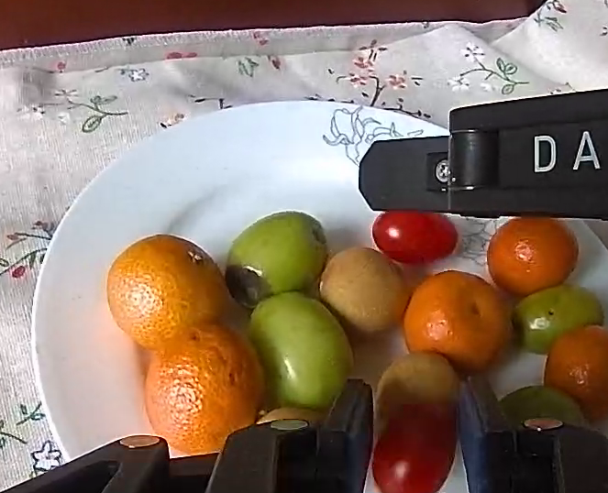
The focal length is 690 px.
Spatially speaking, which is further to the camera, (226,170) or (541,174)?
(226,170)

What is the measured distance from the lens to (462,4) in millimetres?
341

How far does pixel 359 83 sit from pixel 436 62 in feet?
0.15

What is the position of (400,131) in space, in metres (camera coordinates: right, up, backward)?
(0.039, 0.047, -0.275)

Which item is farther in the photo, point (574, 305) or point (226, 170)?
point (226, 170)

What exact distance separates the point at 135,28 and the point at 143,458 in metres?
0.23

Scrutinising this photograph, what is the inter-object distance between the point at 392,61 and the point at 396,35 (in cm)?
1.5

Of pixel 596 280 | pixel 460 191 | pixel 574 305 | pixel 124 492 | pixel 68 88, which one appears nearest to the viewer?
pixel 124 492

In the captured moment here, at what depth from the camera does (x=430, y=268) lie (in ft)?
0.76

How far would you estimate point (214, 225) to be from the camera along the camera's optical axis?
23.4 centimetres

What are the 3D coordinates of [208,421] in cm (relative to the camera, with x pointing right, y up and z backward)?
(-2.4, -4.2, -16.2)

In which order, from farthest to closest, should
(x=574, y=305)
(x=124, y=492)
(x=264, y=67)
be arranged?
(x=264, y=67) > (x=574, y=305) > (x=124, y=492)

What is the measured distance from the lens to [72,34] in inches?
10.68

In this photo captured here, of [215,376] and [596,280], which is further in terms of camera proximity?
[596,280]

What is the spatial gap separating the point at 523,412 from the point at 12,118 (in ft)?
0.68

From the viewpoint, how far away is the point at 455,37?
33.8 cm

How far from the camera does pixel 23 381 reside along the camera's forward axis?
18.9 cm

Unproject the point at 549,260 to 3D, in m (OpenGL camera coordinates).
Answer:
(0.081, -0.005, -0.216)

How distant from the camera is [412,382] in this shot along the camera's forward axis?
176mm

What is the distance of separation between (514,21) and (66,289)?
289 mm

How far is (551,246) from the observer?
0.22 meters

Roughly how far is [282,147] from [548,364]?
12.9 cm

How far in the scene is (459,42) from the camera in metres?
0.34
